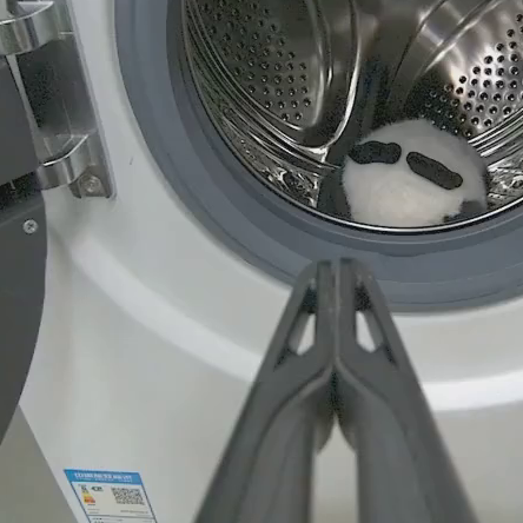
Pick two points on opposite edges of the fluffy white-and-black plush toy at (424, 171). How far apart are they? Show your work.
True span: about 13.9 cm
Edge pixels: (339, 184), (483, 163)
Span in the image = sqrt((483 - 339)^2 + (184 - 163)^2) = 146 px
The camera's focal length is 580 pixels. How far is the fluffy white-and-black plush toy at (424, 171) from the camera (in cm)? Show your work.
Distance = focal length * true span / span in the image = 580 * 13.9 / 146 = 55.2 cm
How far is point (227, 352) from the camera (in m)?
0.430
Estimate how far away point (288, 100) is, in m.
0.699
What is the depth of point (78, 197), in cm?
36.7
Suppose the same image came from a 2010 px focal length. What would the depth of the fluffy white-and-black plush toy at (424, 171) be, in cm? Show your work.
Distance = focal length * true span / span in the image = 2010 * 13.9 / 146 = 191.4 cm
